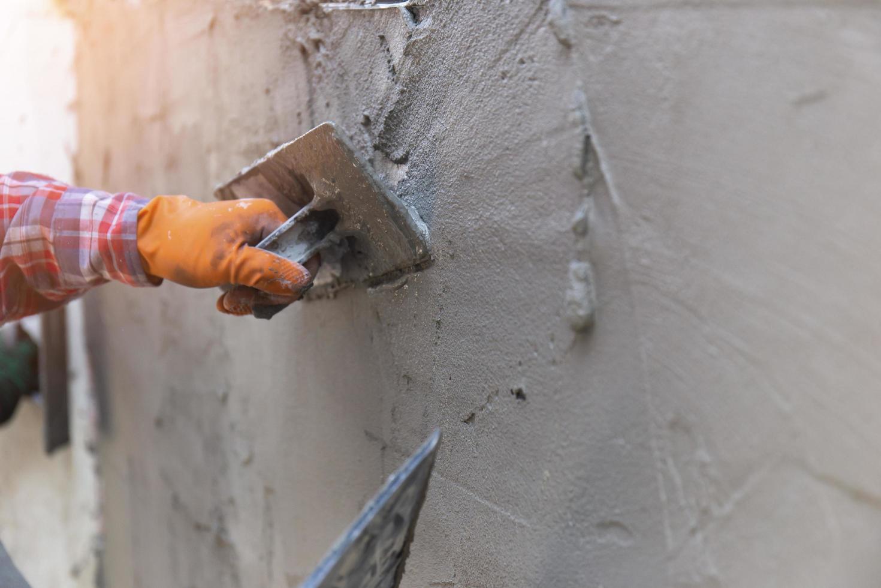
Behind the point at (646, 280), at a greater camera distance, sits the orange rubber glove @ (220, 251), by 19.3 centimeters.
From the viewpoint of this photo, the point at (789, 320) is 64.1 centimeters away.
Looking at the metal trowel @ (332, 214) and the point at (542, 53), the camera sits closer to the point at (542, 53).
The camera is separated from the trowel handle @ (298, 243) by 94.3 centimeters.
